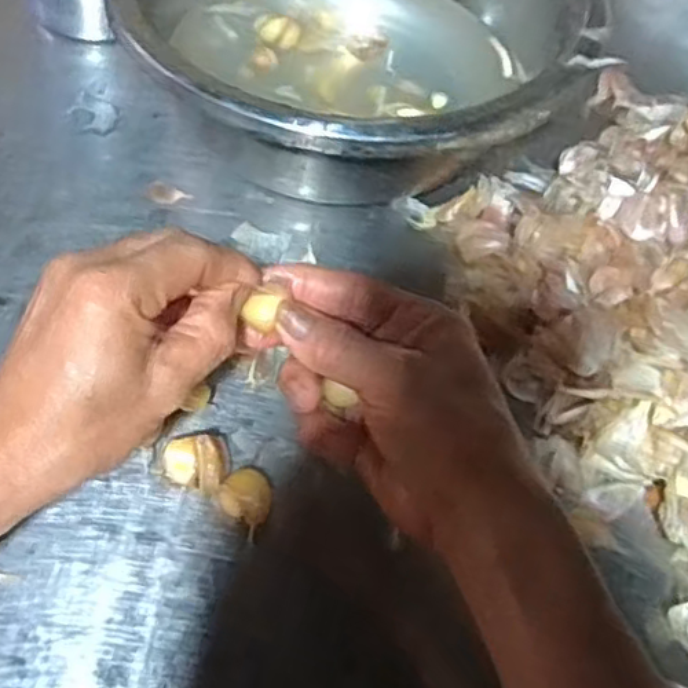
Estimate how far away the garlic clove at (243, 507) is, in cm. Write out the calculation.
Edge pixels: (266, 474), (226, 520)
Actual size ≈ 3.1 cm
Size in pixels = sqrt((266 - 226)^2 + (520 - 474)^2) = 61 px
Focal length ≈ 790 px
Depth = focal length * actual size / size in pixels = 790 * 3.1 / 61 = 40.1 cm
